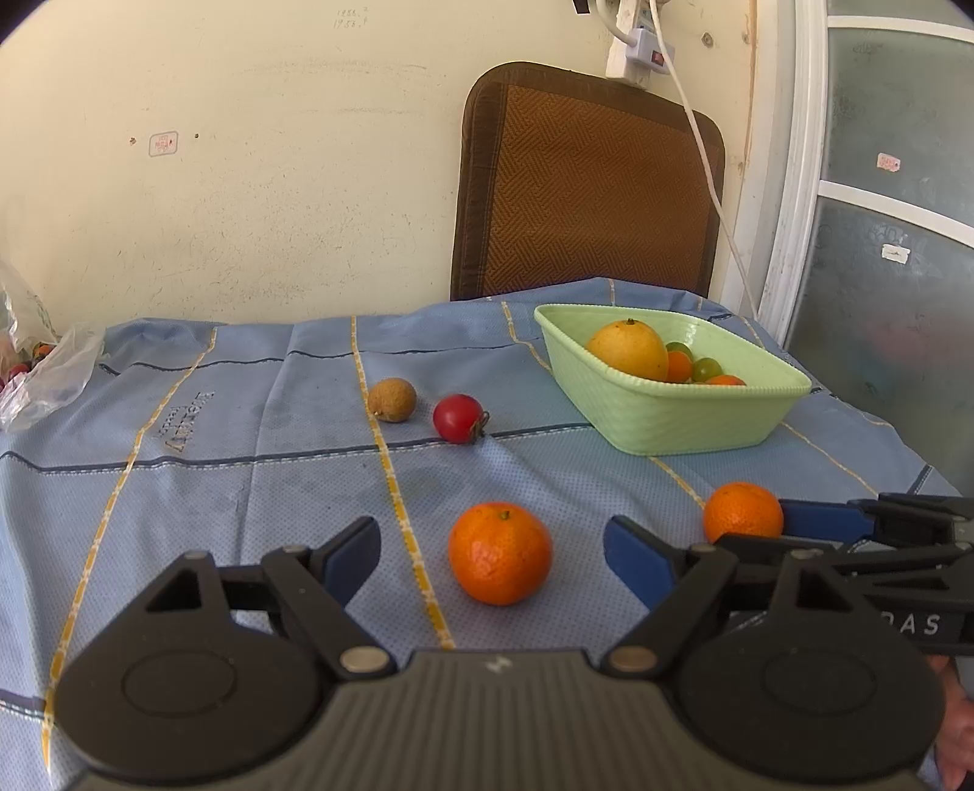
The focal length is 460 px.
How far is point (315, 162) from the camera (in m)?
0.374
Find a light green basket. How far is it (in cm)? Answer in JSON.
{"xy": [647, 418], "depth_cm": 23.9}
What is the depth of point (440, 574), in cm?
17.1
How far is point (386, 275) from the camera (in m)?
0.462
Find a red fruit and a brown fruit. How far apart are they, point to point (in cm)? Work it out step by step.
Red fruit: at (461, 418), depth ~ 24.6 cm
Brown fruit: at (390, 397), depth ~ 26.2 cm
Difference across the image ~ 4.5 cm
Depth difference = 26.2 - 24.6 = 1.6 cm
Distance = sqrt(difference across the image**2 + depth difference**2) = sqrt(4.5**2 + 1.6**2) = 4.8 cm
